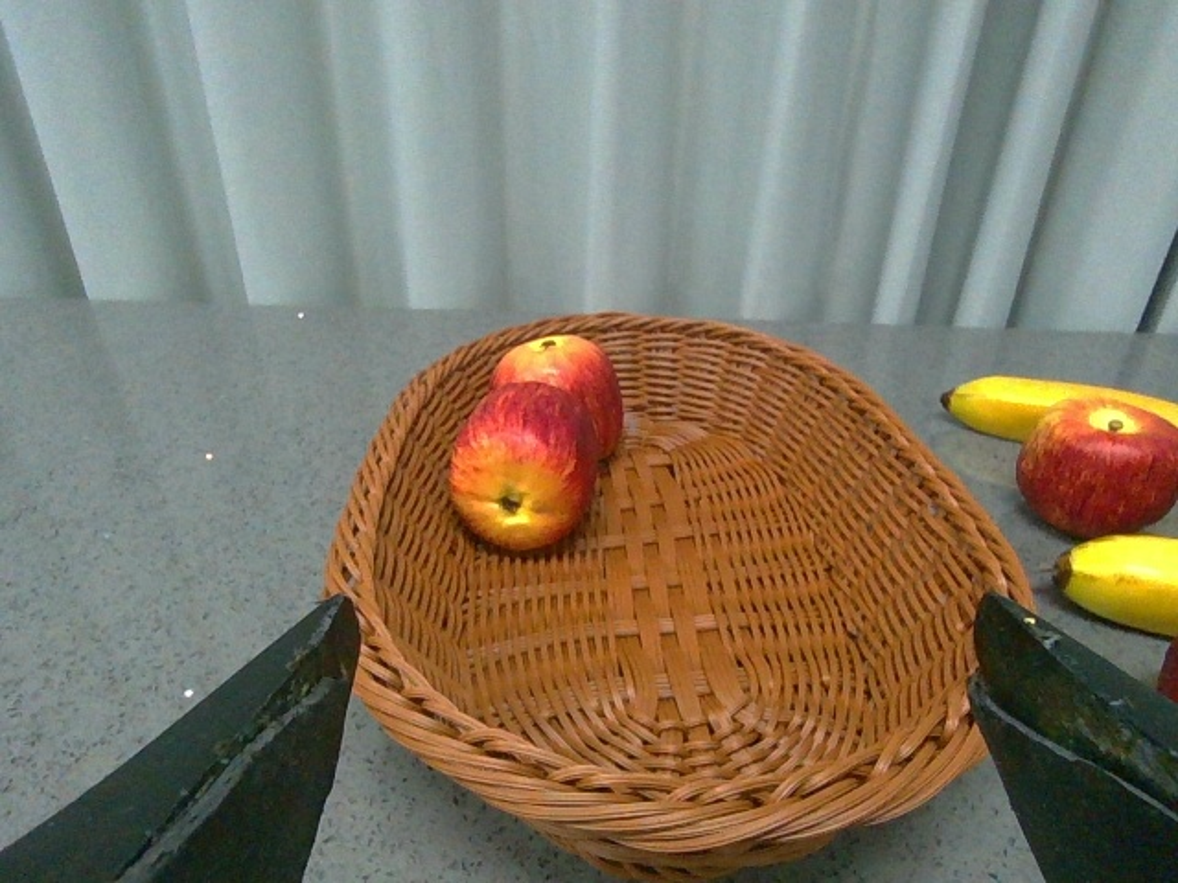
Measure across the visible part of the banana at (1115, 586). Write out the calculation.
True size ≈ 3.7 cm
Edges: (1115, 536), (1115, 620)
Size in pixels = 620 - 536 = 84 px
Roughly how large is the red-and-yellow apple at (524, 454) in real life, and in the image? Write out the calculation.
True size ≈ 7.4 cm
Edges: (524, 383), (524, 549)
Size in pixels = 549 - 383 = 166 px
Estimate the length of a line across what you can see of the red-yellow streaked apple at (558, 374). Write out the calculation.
True size ≈ 6.6 cm
Edges: (516, 347), (623, 415)
Size in pixels = sqrt((623 - 516)^2 + (415 - 347)^2) = 127 px
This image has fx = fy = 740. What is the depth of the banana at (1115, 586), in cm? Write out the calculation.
Depth = focal length * true size / size in pixels = 740 * 3.7 / 84 = 32.6 cm
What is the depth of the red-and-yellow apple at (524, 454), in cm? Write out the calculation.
Depth = focal length * true size / size in pixels = 740 * 7.4 / 166 = 33.0 cm
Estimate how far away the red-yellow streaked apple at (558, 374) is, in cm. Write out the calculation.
Depth = focal length * true size / size in pixels = 740 * 6.6 / 127 = 38.5 cm
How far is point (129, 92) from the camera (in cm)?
61.4
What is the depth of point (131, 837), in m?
0.060
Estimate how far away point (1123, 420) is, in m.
0.366
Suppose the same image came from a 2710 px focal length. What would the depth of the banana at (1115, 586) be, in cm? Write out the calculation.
Depth = focal length * true size / size in pixels = 2710 * 3.7 / 84 = 119.4 cm
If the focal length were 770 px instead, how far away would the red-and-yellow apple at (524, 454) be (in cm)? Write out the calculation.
Depth = focal length * true size / size in pixels = 770 * 7.4 / 166 = 34.3 cm
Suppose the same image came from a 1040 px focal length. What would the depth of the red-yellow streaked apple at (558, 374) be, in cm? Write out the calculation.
Depth = focal length * true size / size in pixels = 1040 * 6.6 / 127 = 54.0 cm
